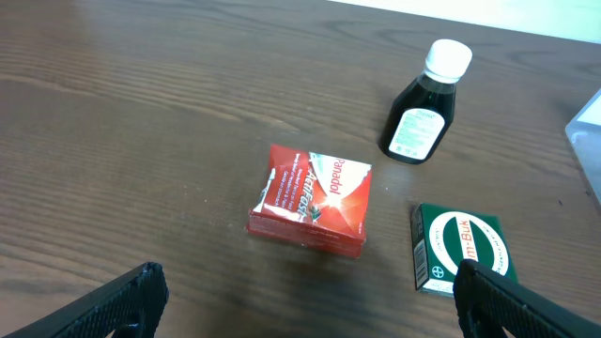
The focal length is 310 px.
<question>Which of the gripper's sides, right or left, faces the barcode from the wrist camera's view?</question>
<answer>right</answer>
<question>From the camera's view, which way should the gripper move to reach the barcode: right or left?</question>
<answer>right</answer>
